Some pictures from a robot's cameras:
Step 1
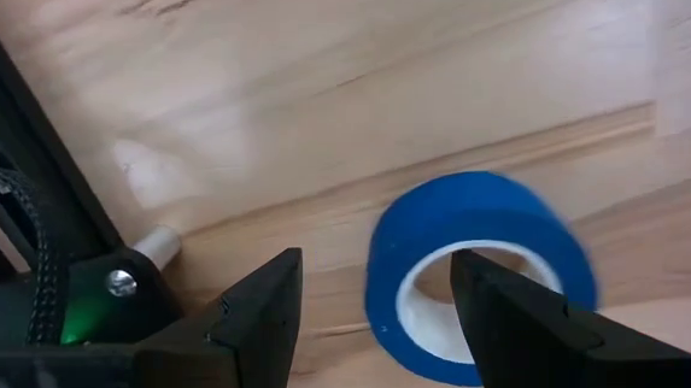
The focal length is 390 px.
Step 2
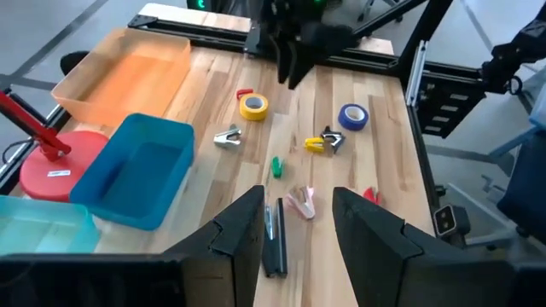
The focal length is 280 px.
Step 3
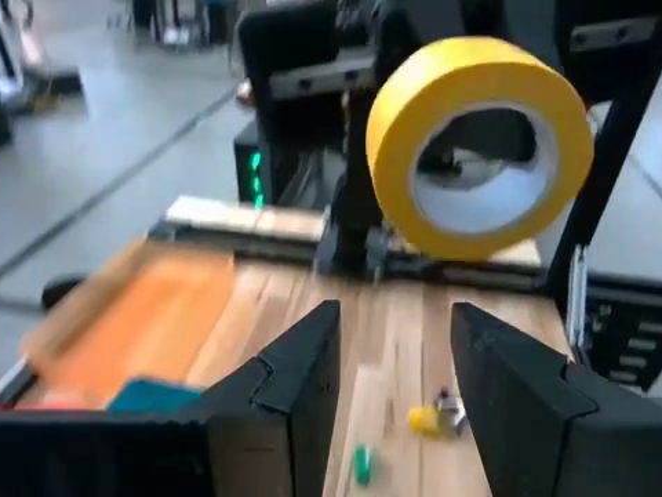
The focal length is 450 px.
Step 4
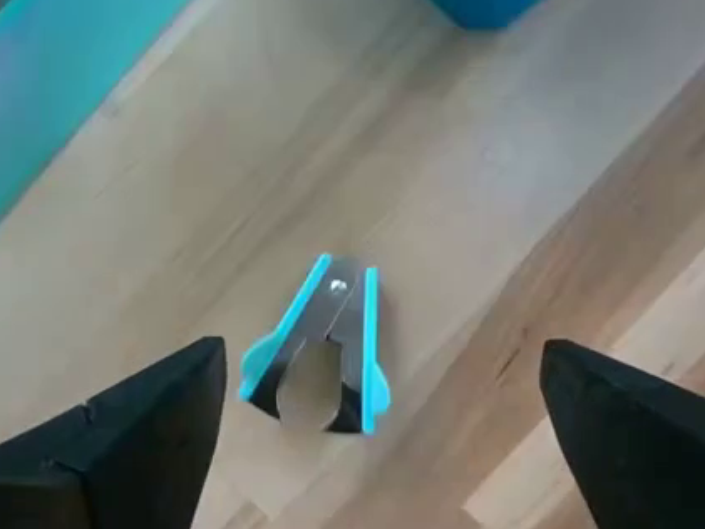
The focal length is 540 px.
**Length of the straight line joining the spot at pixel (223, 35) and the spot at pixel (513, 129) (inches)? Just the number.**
4.1

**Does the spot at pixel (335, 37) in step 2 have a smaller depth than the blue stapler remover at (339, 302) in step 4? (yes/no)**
No.

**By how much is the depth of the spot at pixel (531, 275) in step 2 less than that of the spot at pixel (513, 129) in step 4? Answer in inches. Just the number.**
6.1

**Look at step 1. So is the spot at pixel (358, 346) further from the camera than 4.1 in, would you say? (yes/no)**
Yes.

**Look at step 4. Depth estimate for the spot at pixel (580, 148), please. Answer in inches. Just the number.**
7.5

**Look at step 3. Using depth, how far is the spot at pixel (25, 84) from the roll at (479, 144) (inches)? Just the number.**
181.4

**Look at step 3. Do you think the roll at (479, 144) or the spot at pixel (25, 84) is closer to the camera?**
roll at (479, 144)

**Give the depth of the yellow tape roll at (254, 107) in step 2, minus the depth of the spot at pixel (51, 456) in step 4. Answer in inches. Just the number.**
22.0

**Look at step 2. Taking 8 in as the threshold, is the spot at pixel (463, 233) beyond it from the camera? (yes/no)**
Yes.

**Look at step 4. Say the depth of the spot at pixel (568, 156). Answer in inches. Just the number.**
7.5

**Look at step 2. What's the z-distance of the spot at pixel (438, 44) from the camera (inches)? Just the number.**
98.2

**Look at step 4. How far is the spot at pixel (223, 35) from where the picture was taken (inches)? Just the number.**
7.2

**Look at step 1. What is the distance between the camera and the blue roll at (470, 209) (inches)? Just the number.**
3.9

